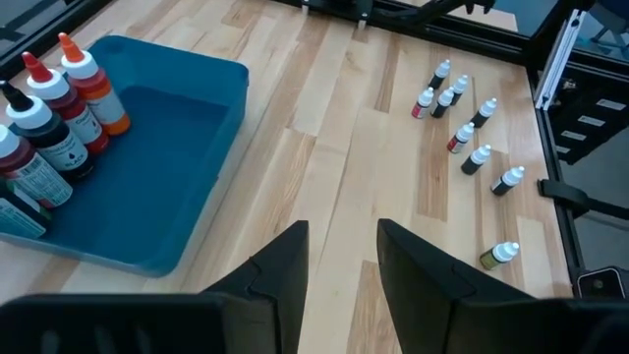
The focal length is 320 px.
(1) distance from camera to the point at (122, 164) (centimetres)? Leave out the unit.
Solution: 36.2
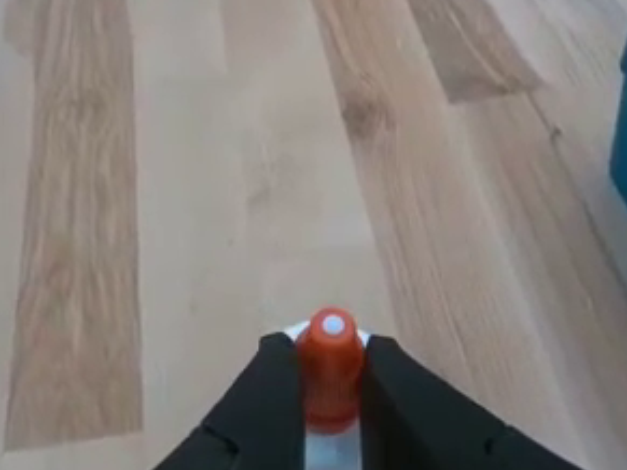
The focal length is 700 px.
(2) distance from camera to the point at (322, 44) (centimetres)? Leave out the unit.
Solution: 31.9
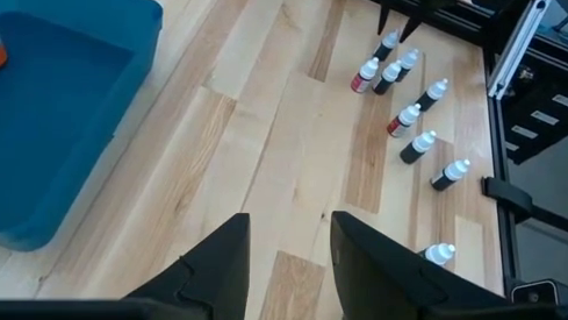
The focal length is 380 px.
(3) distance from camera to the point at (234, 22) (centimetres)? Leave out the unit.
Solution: 48.1
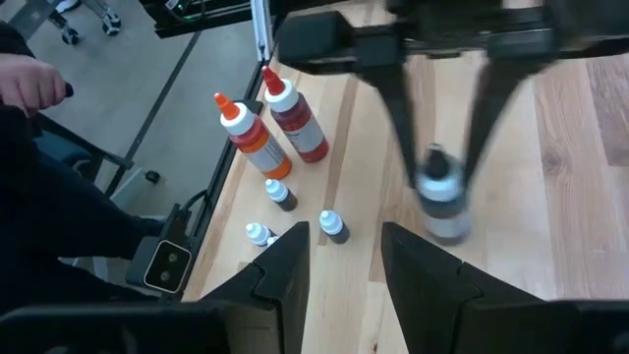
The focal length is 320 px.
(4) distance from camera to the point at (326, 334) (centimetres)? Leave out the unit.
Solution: 25.9
